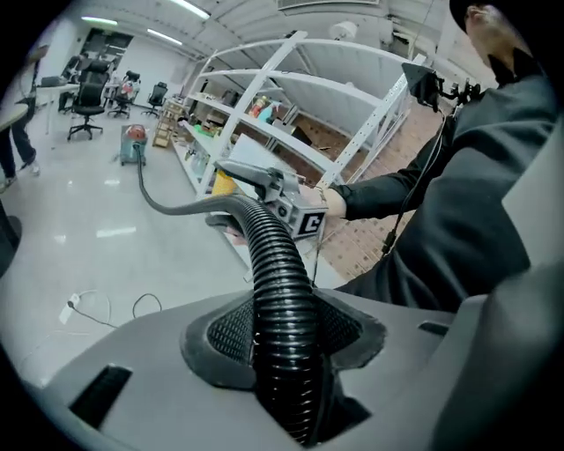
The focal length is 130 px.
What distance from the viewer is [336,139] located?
1168 mm

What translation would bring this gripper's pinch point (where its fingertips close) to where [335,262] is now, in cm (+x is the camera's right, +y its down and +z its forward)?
(54.1, 35.5, 122.9)

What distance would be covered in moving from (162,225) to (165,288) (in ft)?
1.83

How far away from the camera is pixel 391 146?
2.969 feet

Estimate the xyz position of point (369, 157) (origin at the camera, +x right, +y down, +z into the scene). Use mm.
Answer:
(679, -533, 883)

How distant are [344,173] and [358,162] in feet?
0.55

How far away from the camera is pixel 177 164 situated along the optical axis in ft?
5.48

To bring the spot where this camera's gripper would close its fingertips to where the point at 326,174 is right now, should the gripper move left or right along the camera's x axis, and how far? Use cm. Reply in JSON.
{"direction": "right", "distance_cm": 20.6}

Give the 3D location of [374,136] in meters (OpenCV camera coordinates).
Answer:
(0.654, -0.629, 0.745)

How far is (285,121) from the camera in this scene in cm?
131.1

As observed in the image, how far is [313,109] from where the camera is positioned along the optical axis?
3.375 ft

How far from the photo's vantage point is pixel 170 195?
46.28 inches

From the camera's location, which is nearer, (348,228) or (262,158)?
(262,158)

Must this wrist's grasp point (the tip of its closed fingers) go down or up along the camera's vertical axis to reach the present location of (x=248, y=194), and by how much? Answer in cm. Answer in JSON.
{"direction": "up", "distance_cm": 27.0}

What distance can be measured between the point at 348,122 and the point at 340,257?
1.25 metres

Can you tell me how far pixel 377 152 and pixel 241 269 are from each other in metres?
1.58

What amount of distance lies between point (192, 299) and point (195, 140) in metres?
2.51

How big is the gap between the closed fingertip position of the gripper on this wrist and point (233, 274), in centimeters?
106.8

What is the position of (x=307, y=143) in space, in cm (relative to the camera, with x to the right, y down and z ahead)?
(17.1, -59.5, 87.8)

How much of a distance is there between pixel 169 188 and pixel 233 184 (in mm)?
833

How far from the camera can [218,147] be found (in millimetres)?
1054

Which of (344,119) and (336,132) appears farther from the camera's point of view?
(336,132)

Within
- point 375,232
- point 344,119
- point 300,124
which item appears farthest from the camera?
point 300,124

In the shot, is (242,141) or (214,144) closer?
(242,141)

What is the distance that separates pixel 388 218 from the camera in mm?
1033

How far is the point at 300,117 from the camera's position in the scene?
1.30 metres

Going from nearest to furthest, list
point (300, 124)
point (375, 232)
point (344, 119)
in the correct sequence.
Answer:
point (344, 119) < point (375, 232) < point (300, 124)
